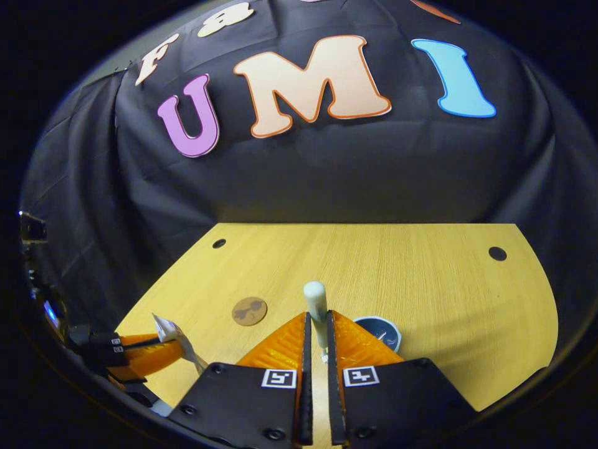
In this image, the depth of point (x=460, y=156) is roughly 0.345 m.
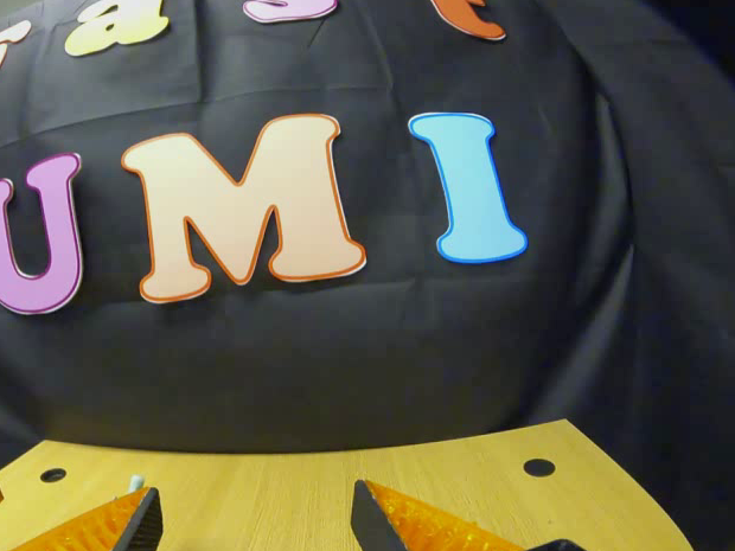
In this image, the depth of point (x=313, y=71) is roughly 0.616 m.
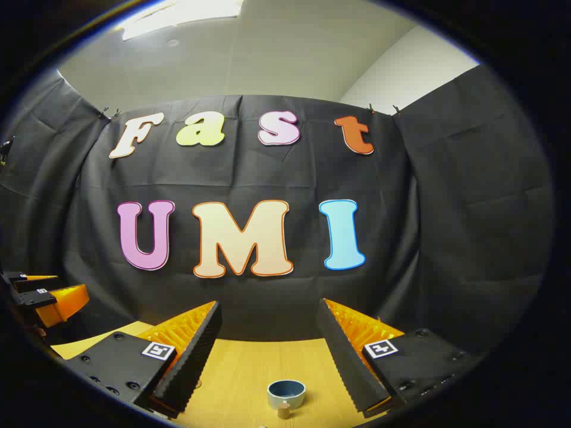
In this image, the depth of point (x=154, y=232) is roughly 0.580 m.
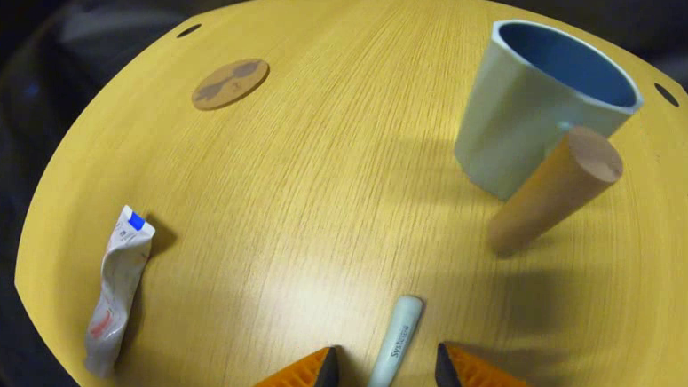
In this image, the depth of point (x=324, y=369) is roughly 0.106 m.
